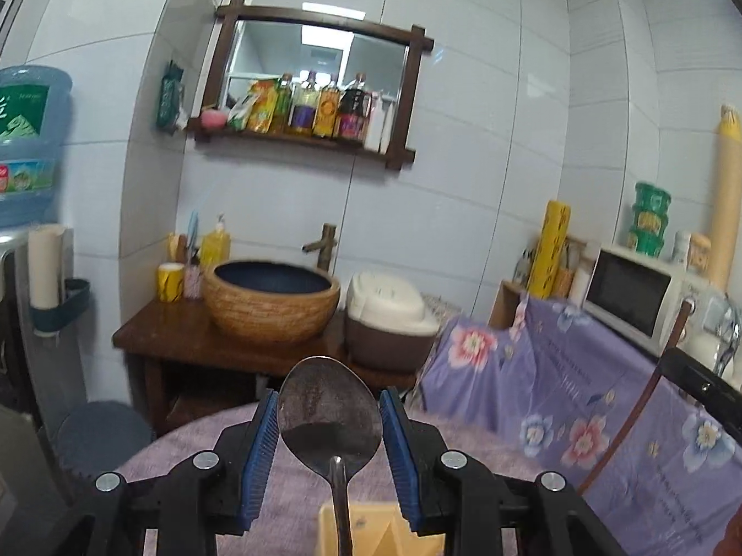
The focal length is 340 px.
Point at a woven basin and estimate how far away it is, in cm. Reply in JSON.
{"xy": [272, 298], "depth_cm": 76.5}
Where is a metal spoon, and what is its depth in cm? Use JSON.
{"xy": [330, 425], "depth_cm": 11.0}
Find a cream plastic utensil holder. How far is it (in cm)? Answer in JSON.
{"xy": [385, 552], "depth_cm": 26.4}
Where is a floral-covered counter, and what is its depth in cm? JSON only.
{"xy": [605, 408], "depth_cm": 63.3}
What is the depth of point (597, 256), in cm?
85.1
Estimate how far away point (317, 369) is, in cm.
11.9
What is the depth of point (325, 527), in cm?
23.5
